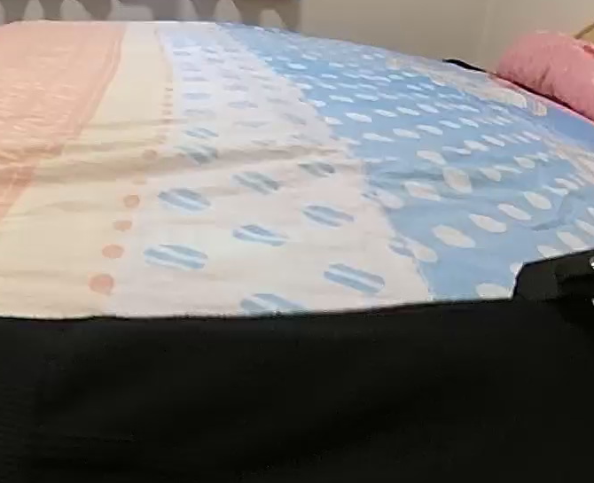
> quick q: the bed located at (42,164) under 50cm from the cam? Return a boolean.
true
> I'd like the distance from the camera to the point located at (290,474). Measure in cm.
13.1cm
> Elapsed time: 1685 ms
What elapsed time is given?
The elapsed time given is 1685 ms.
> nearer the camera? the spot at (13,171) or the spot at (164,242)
the spot at (164,242)
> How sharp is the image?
The image is somewhat soft, with little fine detail, though the main shapes and patterns are still clear.
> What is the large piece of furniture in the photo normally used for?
It is a bed, which is normally used for sleeping or resting.
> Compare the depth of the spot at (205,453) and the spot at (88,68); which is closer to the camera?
the spot at (205,453)
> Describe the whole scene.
A bed is covered with a patterned sheet in pink, cream, white and blue, with dots and oval shapes on it. Something pink and rounded sits at the far right, with a pale wall behind. Black material fills the bottom of the view.
